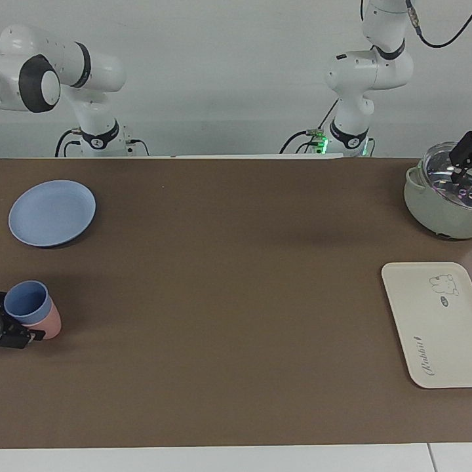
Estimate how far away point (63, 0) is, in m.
1.439
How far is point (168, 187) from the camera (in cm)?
117.6
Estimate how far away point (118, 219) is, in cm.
110.4
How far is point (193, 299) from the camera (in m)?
0.968
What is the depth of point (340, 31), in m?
1.565
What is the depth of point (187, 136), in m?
1.953
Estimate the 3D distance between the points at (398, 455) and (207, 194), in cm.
77.3
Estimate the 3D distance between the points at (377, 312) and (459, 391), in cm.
22.4
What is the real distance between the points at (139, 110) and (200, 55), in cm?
39.3
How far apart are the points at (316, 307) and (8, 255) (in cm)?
78.5
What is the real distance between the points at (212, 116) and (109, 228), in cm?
98.2
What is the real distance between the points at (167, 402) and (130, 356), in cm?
13.0
